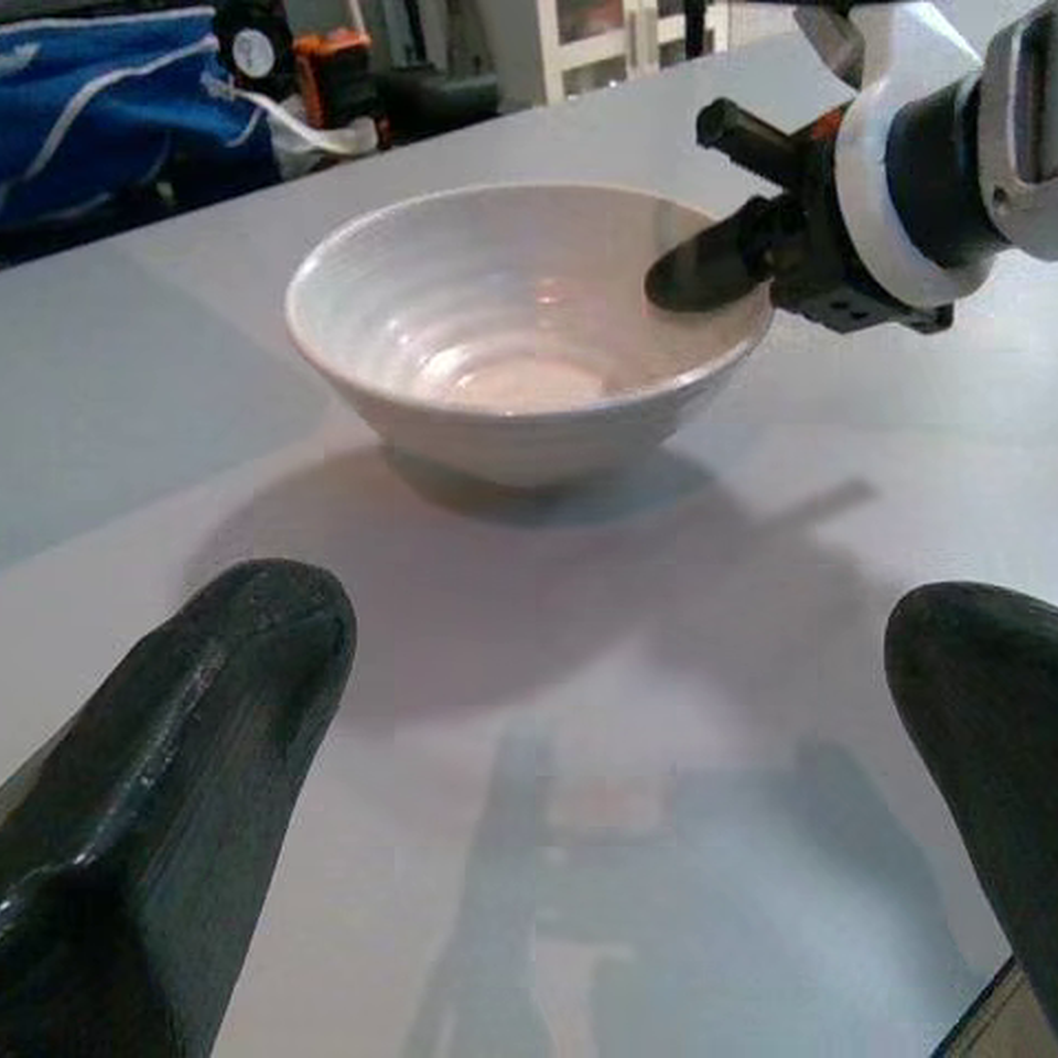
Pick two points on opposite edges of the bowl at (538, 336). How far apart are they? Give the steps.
Actual size ≈ 15.0 cm
Edges: (292, 336), (763, 336)
Size in pixels = 763 − 292 = 471 px
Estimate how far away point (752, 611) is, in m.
0.277
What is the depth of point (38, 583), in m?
0.319
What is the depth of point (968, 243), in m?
0.242
